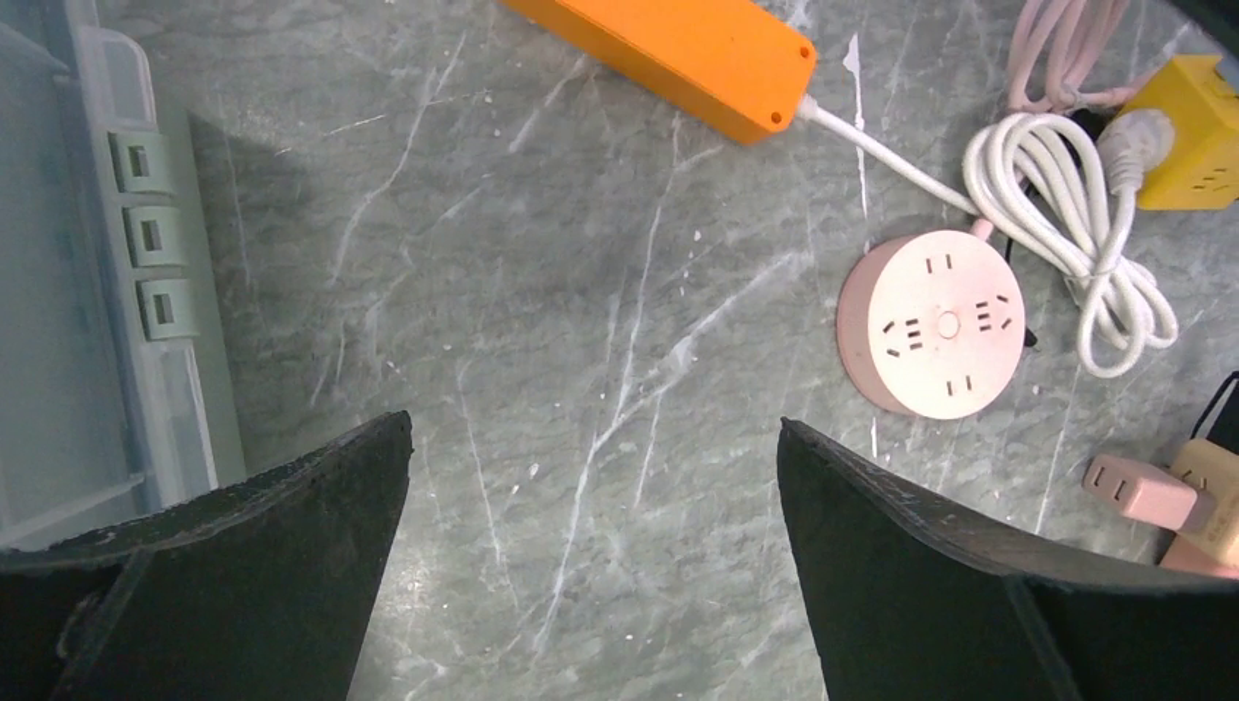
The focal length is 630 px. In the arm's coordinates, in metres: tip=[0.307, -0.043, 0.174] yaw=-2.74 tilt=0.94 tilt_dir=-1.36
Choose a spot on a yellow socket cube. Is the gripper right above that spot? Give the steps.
Yellow socket cube: at (1191, 110)
Going straight down, the gripper lands at: (519, 397)
Offset right in the picture ≈ 0.338 m
Offset up in the picture ≈ 0.154 m
Picture right, in the arm's axes = (cos(yaw), sin(yaw)) = (cos(-2.74), sin(-2.74)) = (-0.920, -0.391)
Picture up, in the arm's axes = (-sin(yaw), cos(yaw)) = (0.391, -0.920)
Move = offset right * picture right + offset up * picture up = 0.338 * (-0.920, -0.391) + 0.154 * (0.391, -0.920) = (-0.251, -0.274) m
Goal = tip + move = (0.307, -0.043) + (-0.251, -0.274) = (0.056, -0.317) m
Length of the move = sqrt((-0.251)^2 + (-0.274)^2) = 0.372 m
Lined up (within 0.02 m)? 0.372 >= 0.02, so no
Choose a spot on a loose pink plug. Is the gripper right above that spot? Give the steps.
Loose pink plug: at (1140, 489)
Going straight down, the gripper lands at: (519, 397)
Offset right in the picture ≈ 0.344 m
Offset up in the picture ≈ -0.049 m
Picture right, in the arm's axes = (cos(yaw), sin(yaw)) = (cos(-2.74), sin(-2.74)) = (-0.920, -0.391)
Picture up, in the arm's axes = (-sin(yaw), cos(yaw)) = (0.391, -0.920)
Move = offset right * picture right + offset up * picture up = 0.344 * (-0.920, -0.391) + (-0.049) * (0.391, -0.920) = (-0.336, -0.089) m
Goal = tip + move = (0.307, -0.043) + (-0.336, -0.089) = (-0.029, -0.132) m
Length of the move = sqrt((-0.336)^2 + (-0.089)^2) = 0.348 m
Lined up (within 0.02 m)? 0.348 >= 0.02, so no
